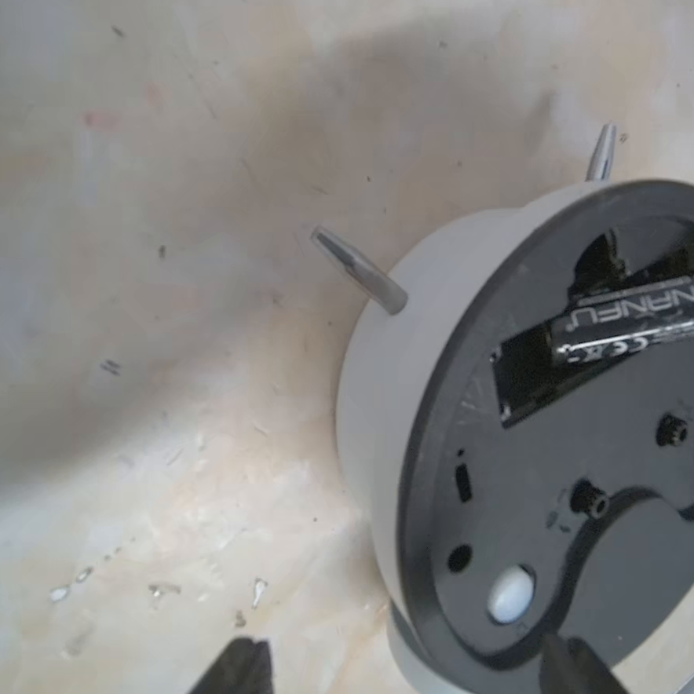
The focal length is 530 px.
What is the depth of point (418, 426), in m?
0.086
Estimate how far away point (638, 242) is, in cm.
10.4
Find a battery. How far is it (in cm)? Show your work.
Location: (611, 324)
Edges: (655, 283), (669, 341)
Apparent size = sqrt((669 - 655)^2 + (341 - 283)^2) = 60 px
Physical size ≈ 1.1 cm
Depth = focal length * physical size / apparent size = 530 * 1.1 / 60 = 9.7 cm
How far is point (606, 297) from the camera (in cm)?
10.1
